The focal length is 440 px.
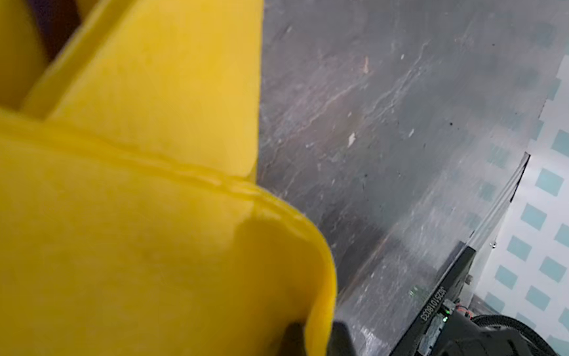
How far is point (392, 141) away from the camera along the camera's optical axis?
171 millimetres

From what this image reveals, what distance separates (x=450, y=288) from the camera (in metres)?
0.421

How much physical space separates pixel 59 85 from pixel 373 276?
0.656 ft

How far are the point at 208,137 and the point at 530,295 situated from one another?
752mm

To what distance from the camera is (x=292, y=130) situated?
0.113m

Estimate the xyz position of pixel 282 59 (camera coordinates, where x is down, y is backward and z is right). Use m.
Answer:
(-0.025, -0.096, 0.000)

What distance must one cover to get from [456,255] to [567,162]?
0.867 ft

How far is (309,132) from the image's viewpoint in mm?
119

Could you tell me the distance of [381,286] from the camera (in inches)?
9.93

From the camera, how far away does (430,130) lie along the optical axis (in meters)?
0.201

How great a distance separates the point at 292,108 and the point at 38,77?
6.2 centimetres

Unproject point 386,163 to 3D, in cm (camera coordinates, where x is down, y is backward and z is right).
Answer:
(-0.6, -17.5, 4.1)

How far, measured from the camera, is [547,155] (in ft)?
1.917

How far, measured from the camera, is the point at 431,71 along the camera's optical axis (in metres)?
0.169

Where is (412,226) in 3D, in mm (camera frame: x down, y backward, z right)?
(24, -252, 73)

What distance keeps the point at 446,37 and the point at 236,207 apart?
124mm

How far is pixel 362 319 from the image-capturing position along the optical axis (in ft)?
0.826

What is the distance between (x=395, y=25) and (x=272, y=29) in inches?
2.22
